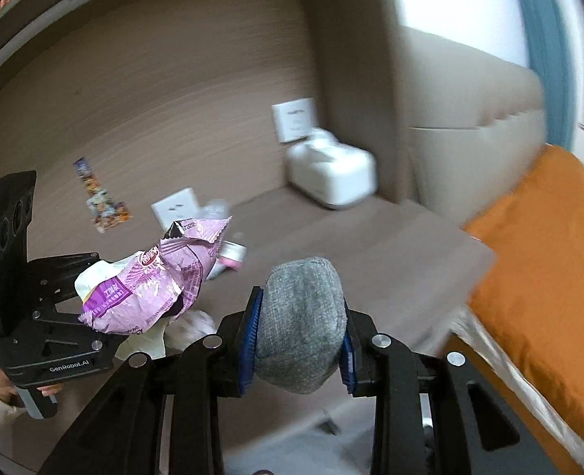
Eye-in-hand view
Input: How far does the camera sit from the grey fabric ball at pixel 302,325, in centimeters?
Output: 9.0 centimeters.
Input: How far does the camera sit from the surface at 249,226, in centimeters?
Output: 46.2 centimeters.
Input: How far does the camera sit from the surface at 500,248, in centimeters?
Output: 56.9 centimeters.
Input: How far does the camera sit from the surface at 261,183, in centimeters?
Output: 53.2 centimeters.
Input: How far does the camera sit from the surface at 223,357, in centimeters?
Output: 7.3 centimeters.
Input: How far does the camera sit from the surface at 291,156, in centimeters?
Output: 50.3 centimeters.
